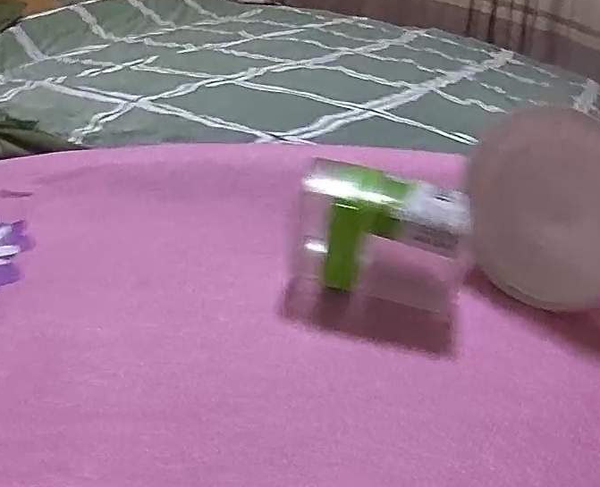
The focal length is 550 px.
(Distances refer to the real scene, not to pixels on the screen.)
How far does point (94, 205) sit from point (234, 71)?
3.619 feet

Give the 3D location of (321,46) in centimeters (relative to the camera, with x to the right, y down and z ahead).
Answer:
(8.4, -62.5, 165.8)

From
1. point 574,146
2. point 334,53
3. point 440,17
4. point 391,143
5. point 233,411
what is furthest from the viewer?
point 440,17

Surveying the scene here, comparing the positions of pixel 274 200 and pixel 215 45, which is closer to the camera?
pixel 274 200

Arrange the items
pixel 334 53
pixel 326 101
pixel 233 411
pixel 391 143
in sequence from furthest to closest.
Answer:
pixel 334 53 → pixel 326 101 → pixel 391 143 → pixel 233 411

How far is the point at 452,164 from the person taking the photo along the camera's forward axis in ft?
1.065

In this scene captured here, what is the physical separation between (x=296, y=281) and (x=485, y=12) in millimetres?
2895

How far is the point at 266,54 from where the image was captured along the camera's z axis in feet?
4.903

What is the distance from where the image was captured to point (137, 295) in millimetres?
218

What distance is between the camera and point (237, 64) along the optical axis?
1.356 metres

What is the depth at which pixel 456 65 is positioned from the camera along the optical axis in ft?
5.206

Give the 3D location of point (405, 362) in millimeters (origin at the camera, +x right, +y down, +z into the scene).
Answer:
(40, 43, 203)

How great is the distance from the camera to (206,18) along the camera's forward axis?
6.915ft

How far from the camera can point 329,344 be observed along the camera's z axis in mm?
207

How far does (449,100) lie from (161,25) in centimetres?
121.0

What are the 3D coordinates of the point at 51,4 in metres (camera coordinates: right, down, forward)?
(-0.856, -0.949, 1.783)

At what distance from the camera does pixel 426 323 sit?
8.86 inches

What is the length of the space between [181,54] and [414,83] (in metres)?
0.637

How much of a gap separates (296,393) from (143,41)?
1.725 meters

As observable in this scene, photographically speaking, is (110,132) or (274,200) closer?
(274,200)

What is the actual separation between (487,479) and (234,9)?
2.437 m

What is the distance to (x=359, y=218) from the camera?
21.3cm

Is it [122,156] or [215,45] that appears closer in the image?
[122,156]
